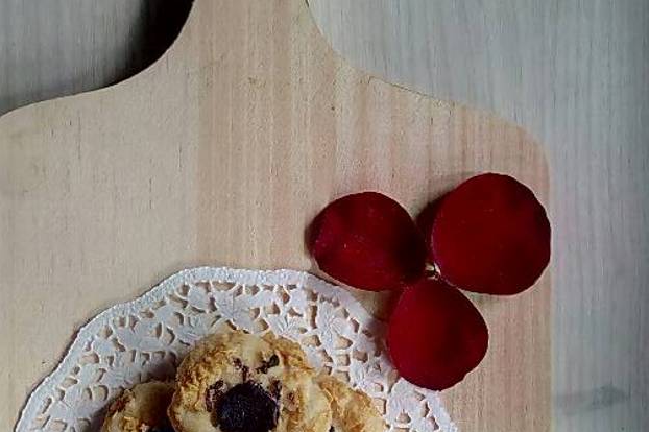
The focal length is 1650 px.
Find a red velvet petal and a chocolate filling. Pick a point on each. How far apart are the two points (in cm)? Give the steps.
Red velvet petal: pixel (491, 236), depth ≈ 54.1 cm
Chocolate filling: pixel (247, 412), depth ≈ 51.1 cm
Gap in the image plane ≈ 9.7 cm
Depth gap = 54.1 - 51.1 = 3.0 cm
Straight-line distance = sqrt(gap in the image plane^2 + depth gap^2) = sqrt(9.7^2 + 3.0^2) = 10.2 cm
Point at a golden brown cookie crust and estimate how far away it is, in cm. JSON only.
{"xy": [241, 368], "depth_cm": 51.5}
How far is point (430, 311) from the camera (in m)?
0.541
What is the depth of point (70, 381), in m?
0.549
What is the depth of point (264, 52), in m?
0.547
